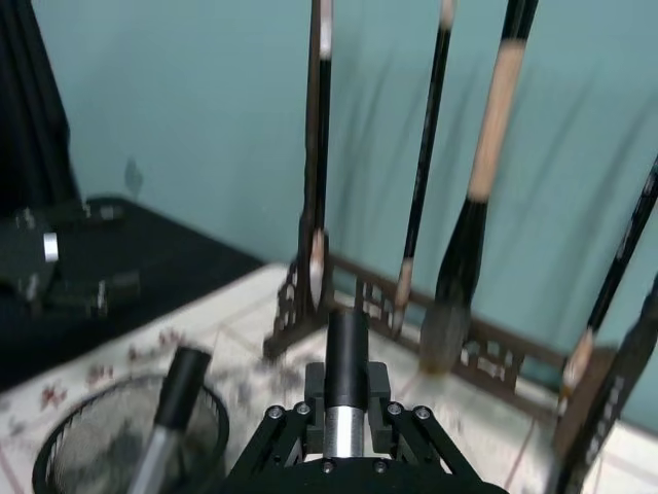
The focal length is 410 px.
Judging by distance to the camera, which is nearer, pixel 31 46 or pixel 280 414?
pixel 280 414

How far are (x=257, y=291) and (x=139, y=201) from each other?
39.4 cm

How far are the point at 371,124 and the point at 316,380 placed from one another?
322 mm

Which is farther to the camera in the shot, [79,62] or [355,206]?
[79,62]

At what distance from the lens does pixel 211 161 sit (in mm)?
595

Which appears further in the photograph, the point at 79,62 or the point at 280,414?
the point at 79,62

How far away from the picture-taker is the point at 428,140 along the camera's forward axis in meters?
0.263

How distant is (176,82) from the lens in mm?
583

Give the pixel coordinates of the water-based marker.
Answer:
[346, 360]

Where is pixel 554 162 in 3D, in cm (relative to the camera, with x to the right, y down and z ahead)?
(18.7, -7.0, 32.9)

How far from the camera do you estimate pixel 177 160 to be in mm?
642

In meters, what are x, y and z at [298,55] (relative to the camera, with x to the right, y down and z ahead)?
(-0.030, -0.214, 0.448)

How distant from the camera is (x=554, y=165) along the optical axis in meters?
0.329

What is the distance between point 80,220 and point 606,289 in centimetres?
38.5

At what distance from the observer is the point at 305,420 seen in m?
0.141

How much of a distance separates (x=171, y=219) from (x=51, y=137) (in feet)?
1.202

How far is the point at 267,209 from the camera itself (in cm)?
55.6

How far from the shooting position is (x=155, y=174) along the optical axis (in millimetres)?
694
